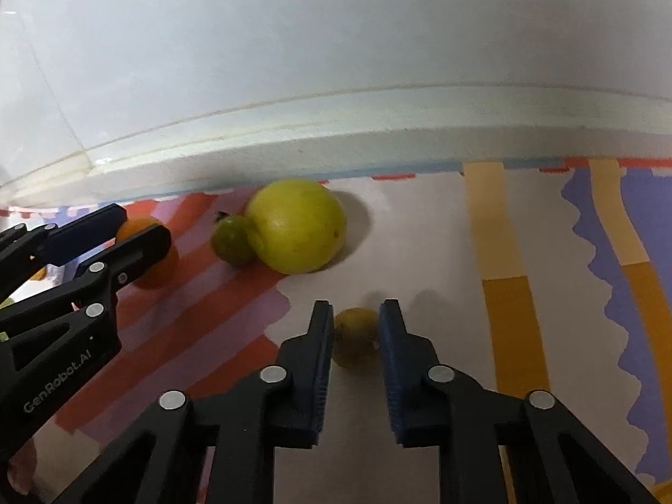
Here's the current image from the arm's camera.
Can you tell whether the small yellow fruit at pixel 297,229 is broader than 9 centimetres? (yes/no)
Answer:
No.
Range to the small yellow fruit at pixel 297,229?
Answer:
It's 14.9 centimetres away.
